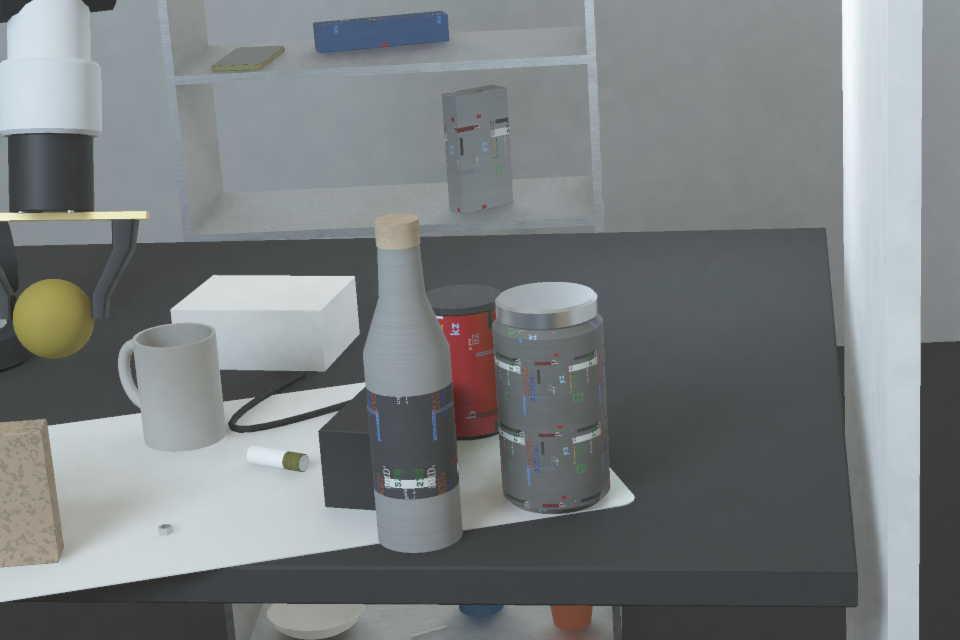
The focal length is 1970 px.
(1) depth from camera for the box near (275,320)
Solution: ~1.75m
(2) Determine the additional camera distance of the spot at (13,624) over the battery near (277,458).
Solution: ~1.77m
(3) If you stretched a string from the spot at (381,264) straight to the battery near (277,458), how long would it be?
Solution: ~0.26m
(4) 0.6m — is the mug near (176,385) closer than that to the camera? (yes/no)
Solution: no
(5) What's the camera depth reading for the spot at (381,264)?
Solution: ~1.32m
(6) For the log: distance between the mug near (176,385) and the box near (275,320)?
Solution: ~0.20m
